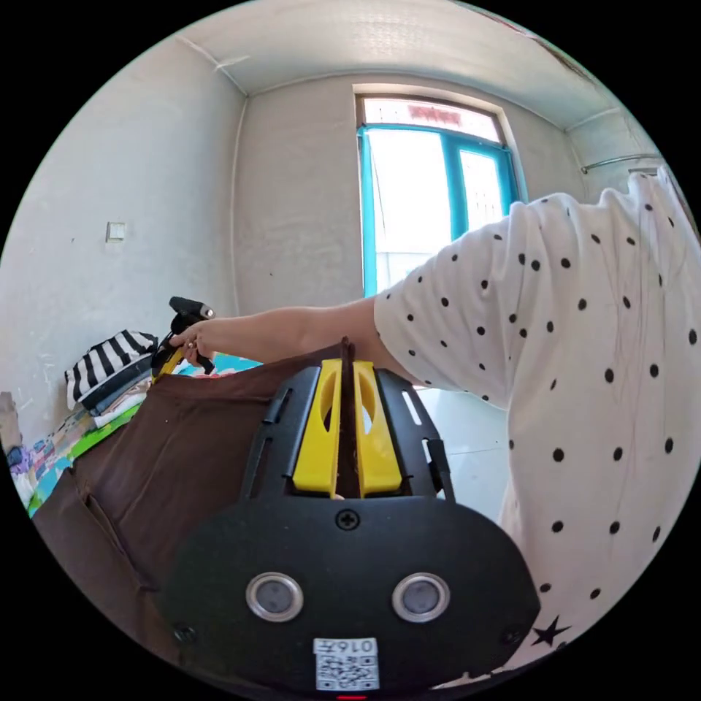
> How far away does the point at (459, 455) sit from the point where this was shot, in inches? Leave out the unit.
49.0
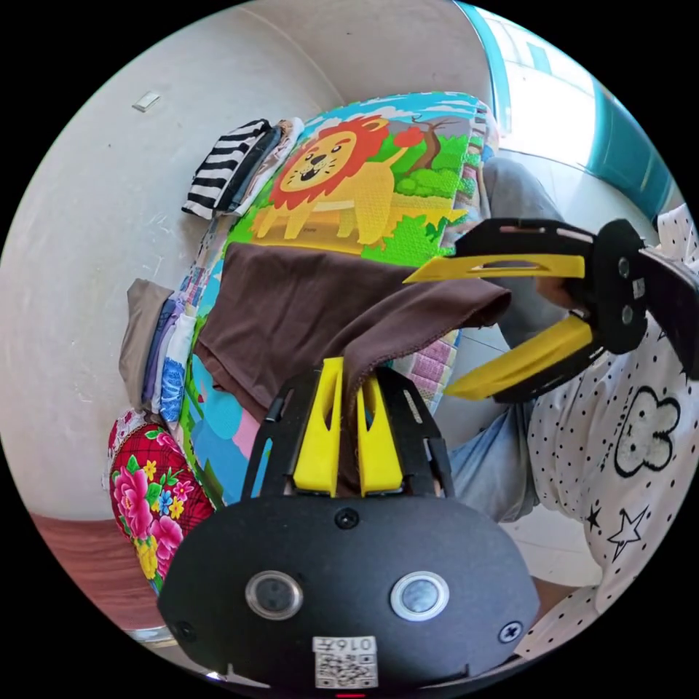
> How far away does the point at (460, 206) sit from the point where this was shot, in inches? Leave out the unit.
11.6
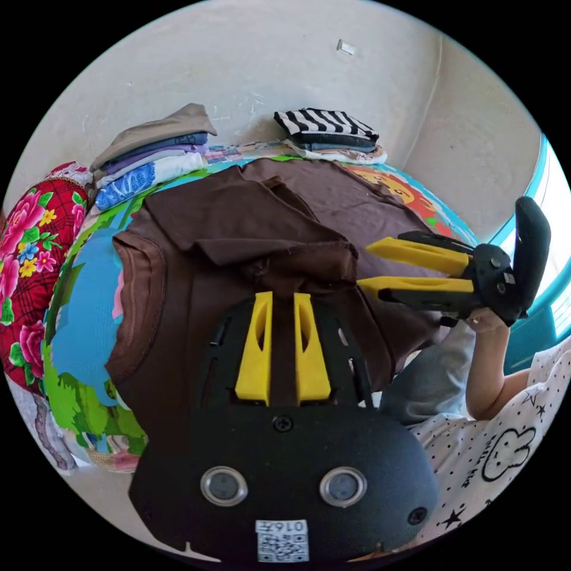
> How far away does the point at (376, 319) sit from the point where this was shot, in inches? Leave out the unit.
9.0
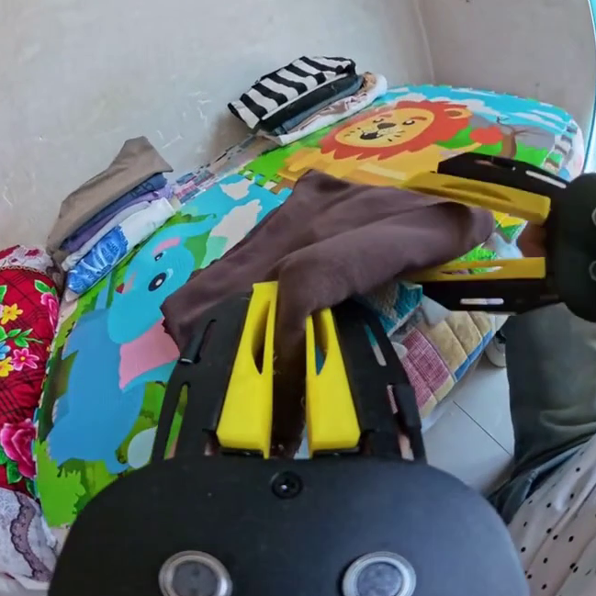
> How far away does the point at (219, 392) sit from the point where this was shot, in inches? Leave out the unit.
2.9
